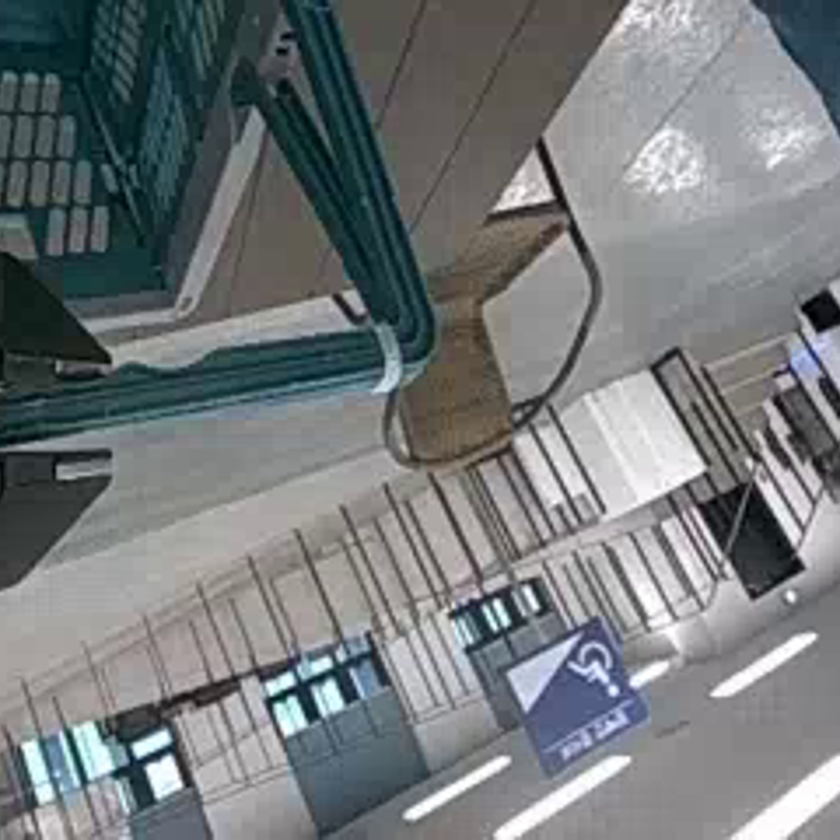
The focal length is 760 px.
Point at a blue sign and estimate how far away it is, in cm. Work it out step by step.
Pixel: (579, 705)
Opposite edges: (548, 650), (602, 744)
Size in pixels = sqrt((602 - 548)^2 + (744 - 650)^2) = 108 px
Actual size: about 49.7 cm
Depth = focal length * actual size / size in pixels = 760 * 49.7 / 108 = 349.7 cm
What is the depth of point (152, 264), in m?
0.28
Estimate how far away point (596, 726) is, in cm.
365.1
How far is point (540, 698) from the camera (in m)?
3.67
